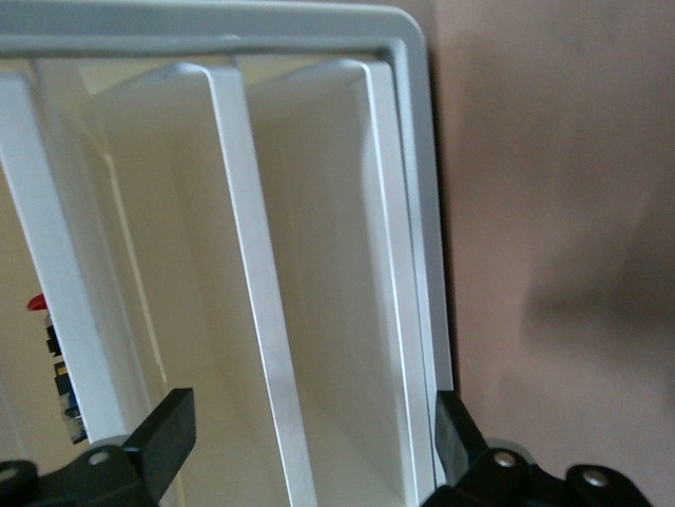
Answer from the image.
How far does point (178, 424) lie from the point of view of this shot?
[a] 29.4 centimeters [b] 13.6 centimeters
[b] 13.6 centimeters
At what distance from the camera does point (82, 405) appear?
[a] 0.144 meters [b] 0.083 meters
[a] 0.144 meters
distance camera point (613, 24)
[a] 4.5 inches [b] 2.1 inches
[a] 4.5 inches
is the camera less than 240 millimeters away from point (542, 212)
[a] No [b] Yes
[b] Yes
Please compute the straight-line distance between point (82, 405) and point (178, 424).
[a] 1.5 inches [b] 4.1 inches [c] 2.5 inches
[a] 1.5 inches
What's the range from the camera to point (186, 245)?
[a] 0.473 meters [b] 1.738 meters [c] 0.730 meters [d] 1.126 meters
[a] 0.473 meters
